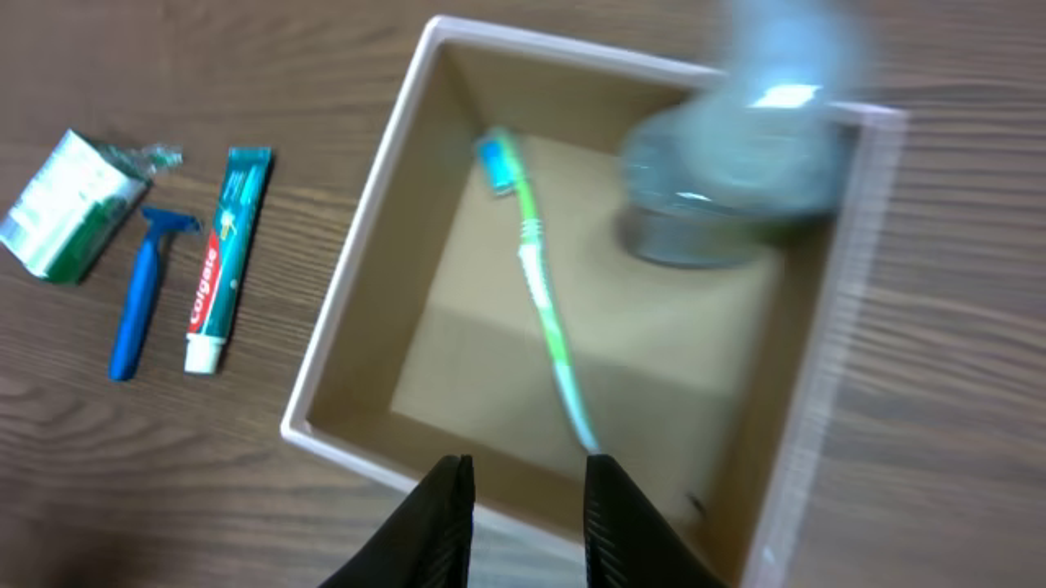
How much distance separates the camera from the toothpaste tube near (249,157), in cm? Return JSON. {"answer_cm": 34}
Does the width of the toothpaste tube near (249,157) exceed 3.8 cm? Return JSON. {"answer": false}
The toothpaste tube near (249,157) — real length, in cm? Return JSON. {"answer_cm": 14}
